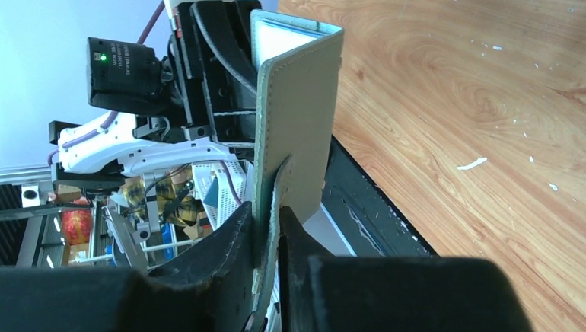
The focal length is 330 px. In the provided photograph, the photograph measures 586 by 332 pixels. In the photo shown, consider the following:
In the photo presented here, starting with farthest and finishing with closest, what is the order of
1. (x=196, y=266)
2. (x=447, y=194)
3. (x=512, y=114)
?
(x=447, y=194) → (x=512, y=114) → (x=196, y=266)

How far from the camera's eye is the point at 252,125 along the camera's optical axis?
0.233 meters

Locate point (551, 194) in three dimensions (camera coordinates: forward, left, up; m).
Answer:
(0.265, -0.204, -0.023)

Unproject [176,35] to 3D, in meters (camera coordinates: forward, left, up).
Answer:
(0.230, 0.083, 0.093)

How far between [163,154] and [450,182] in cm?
43.0

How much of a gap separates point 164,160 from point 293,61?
1.559ft

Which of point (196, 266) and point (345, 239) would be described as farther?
point (345, 239)

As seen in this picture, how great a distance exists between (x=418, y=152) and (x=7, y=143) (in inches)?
34.31

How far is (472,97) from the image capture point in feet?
1.041

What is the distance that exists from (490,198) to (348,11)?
32.4cm

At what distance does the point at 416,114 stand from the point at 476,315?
1.249ft

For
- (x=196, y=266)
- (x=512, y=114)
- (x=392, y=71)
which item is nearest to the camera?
(x=196, y=266)

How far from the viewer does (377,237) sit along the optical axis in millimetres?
471

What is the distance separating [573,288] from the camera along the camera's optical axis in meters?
0.257

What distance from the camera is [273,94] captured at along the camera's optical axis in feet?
0.382

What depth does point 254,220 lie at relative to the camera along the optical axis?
129mm

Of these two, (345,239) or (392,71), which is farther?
(345,239)

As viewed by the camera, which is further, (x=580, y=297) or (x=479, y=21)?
(x=479, y=21)

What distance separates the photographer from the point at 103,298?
3.1 centimetres

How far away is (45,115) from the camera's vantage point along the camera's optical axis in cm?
71.4

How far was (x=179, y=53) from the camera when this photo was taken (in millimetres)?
233

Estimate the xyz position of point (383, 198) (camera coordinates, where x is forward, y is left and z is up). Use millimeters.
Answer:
(452, -124, -44)

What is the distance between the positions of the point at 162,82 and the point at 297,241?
248 mm
